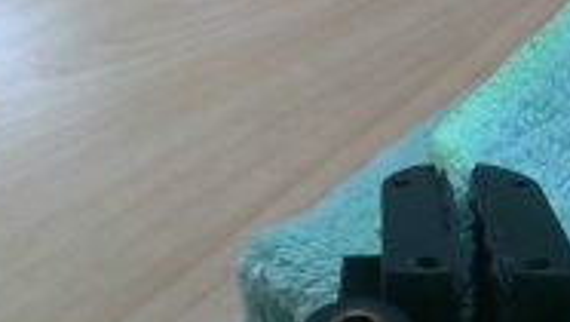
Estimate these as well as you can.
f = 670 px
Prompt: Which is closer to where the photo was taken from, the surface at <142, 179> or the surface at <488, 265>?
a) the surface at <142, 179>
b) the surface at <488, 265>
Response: b) the surface at <488, 265>

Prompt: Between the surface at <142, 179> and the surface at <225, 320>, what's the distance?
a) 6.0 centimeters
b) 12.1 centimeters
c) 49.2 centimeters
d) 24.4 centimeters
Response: a) 6.0 centimeters

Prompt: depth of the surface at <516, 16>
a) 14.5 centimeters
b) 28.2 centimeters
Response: b) 28.2 centimeters

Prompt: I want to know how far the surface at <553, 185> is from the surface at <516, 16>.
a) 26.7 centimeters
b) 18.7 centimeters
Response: b) 18.7 centimeters

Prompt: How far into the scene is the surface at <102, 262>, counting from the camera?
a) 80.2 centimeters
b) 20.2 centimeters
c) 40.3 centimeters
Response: b) 20.2 centimeters

